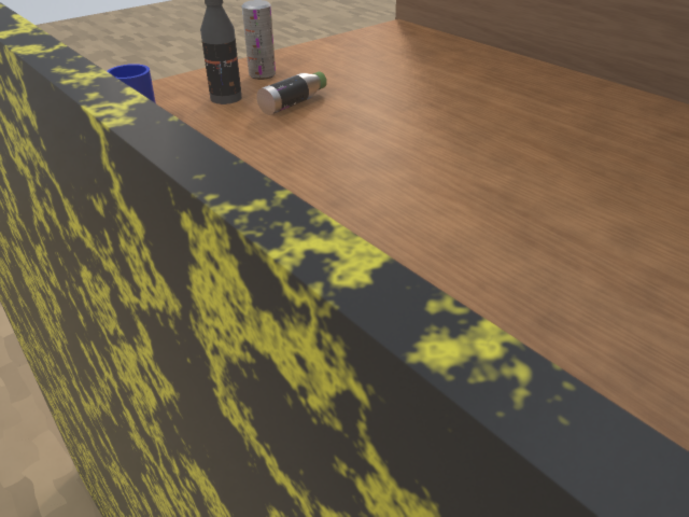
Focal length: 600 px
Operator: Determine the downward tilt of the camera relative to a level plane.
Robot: About 36°
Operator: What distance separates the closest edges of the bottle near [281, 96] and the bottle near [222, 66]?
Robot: About 60 millimeters
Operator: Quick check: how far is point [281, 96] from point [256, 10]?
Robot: About 198 millimeters
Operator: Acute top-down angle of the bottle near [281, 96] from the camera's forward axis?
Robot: About 41°
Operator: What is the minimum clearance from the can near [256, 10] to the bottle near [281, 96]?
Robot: About 102 millimeters
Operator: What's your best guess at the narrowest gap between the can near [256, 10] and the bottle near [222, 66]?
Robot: About 73 millimeters
